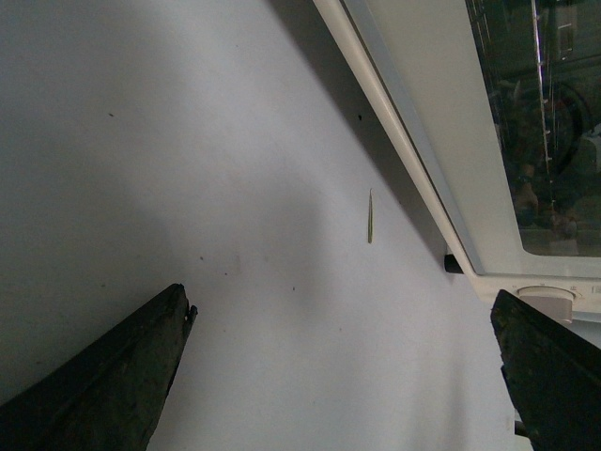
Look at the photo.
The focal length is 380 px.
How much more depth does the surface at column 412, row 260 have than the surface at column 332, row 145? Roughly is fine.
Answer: Approximately 4 inches
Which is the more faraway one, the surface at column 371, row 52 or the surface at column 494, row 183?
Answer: The surface at column 494, row 183
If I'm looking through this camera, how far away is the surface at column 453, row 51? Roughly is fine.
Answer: Approximately 5 inches
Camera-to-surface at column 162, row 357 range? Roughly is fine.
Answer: Approximately 3 inches
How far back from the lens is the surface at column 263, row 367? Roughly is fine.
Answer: Approximately 5 inches
